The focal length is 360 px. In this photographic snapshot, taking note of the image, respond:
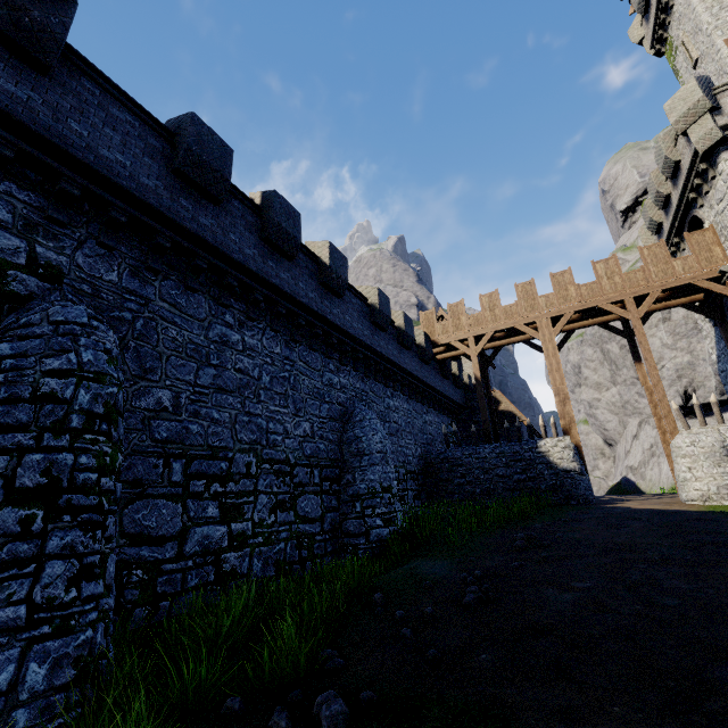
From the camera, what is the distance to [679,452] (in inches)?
609

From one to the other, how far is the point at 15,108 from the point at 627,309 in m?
22.9

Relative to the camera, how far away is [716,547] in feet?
26.9

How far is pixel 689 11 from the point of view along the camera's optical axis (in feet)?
70.3

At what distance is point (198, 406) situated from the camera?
8758 millimetres

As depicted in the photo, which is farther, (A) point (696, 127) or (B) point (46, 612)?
(A) point (696, 127)

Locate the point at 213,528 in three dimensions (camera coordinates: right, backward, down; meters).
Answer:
(-3.48, -8.41, 3.80)

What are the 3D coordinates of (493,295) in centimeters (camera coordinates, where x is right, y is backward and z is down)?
(783, -2208, -417)

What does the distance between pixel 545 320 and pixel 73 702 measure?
856 inches

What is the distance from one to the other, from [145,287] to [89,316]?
2059 mm

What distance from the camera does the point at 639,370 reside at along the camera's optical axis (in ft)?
64.2

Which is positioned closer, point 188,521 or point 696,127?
point 188,521

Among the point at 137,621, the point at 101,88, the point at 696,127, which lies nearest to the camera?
the point at 137,621

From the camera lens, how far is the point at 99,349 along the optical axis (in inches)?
241

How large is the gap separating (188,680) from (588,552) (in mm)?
8793

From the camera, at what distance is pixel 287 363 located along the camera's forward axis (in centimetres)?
1198

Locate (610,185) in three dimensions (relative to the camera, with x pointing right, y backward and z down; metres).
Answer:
(47.32, -69.94, -34.20)

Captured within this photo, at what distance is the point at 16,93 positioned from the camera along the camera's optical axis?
637 centimetres

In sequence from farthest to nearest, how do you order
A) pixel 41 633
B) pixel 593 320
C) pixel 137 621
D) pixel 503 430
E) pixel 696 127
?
pixel 503 430 > pixel 593 320 > pixel 696 127 > pixel 137 621 > pixel 41 633

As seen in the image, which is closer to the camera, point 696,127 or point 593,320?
point 696,127

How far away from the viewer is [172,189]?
8.84m

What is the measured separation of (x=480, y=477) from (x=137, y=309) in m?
16.9

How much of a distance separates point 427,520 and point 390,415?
573cm
